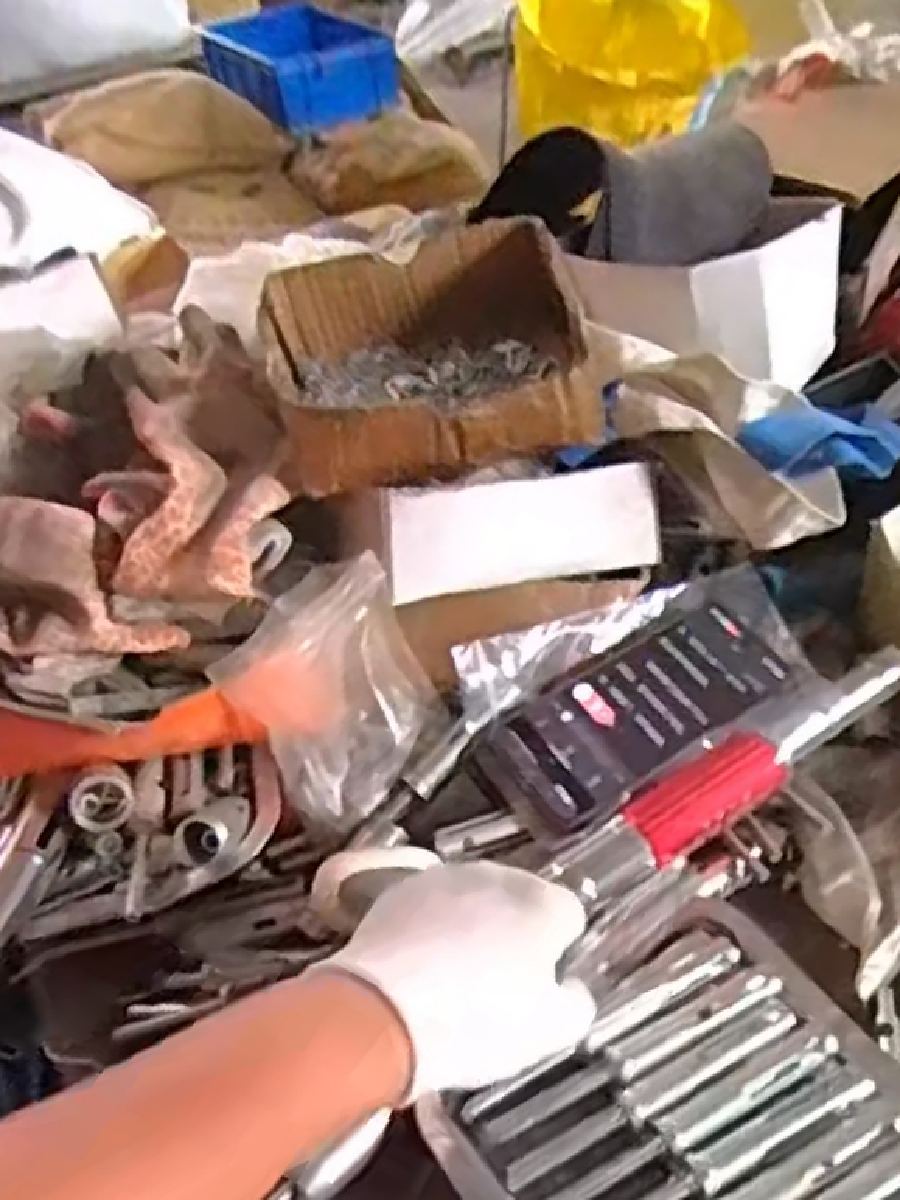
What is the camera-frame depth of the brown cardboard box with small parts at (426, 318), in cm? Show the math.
Opposite edges: (270, 390), (582, 316)
Actual size parallel to the image plane: about 18.4 cm
Size in the image = sqrt((582 - 270)^2 + (390 - 316)^2) = 321 px
Focal length: about 1080 px
Depth = focal length * actual size / size in the image = 1080 * 18.4 / 321 = 61.9 cm
